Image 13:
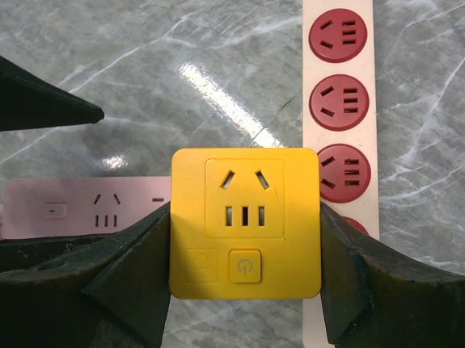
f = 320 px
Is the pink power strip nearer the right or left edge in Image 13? left
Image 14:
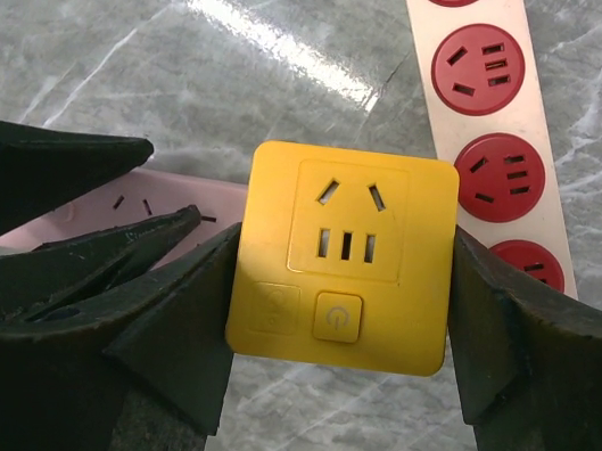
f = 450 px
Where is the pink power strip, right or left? left
